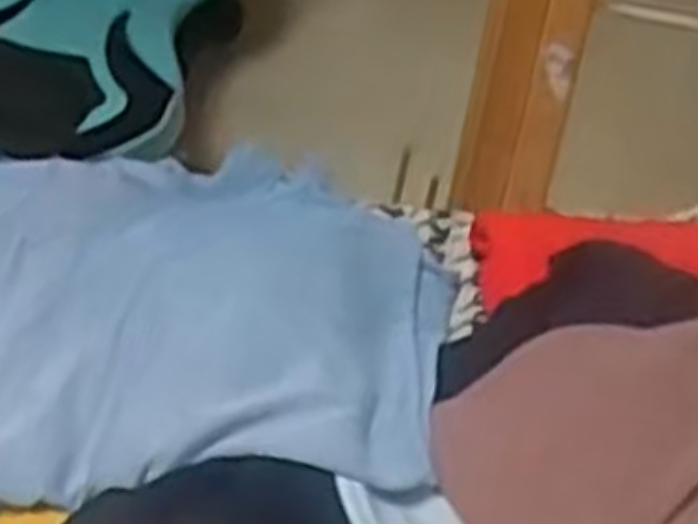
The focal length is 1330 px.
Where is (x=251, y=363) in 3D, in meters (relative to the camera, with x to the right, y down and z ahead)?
(-0.048, 0.050, 0.658)

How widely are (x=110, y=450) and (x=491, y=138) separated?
1.338 ft

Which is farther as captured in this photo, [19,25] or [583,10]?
[19,25]

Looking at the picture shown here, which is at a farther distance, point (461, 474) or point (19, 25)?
point (19, 25)

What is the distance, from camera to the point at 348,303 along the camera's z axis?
0.73 metres

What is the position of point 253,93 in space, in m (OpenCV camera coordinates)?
(-0.145, -0.254, 2.012)

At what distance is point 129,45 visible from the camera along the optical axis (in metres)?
1.34

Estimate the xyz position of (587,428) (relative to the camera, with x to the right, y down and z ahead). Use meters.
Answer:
(0.108, 0.076, 0.624)

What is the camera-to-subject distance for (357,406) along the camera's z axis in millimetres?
653

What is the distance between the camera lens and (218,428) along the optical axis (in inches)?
25.32

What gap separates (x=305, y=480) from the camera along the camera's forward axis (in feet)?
1.96

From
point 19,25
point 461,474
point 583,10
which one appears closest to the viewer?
point 461,474

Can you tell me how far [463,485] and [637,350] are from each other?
0.368 ft

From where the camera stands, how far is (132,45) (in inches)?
53.02

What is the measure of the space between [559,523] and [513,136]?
15.77 inches

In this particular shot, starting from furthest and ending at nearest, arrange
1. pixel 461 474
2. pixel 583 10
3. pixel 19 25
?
1. pixel 19 25
2. pixel 583 10
3. pixel 461 474

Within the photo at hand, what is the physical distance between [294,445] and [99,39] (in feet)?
2.64

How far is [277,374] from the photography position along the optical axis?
655mm

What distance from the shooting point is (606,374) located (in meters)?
0.64

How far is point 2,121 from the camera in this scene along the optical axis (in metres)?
1.18

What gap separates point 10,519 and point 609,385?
0.29 m

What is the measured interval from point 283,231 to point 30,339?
0.15 meters
